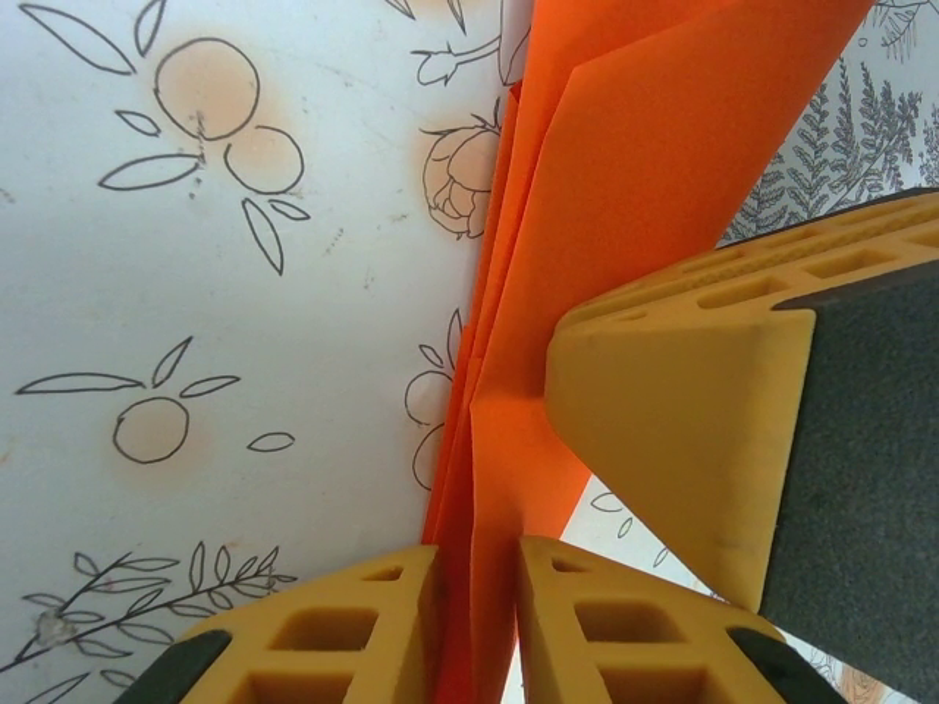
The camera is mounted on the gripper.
sideways offset the folded orange paper at column 660, row 147 vs gripper
Reply in plain English.
=> For the folded orange paper at column 660, row 147: 3.1 cm to the right.
Up or down, in the image from the gripper's camera, to point the fingers at the folded orange paper at column 660, row 147? Use a full sentence.
=> Head up to aim at the folded orange paper at column 660, row 147.
Project the fingertip-to-folded orange paper at column 660, row 147 vector onto the approach axis: how long is it? Tell me briefly.
=> 3.3 cm forward.
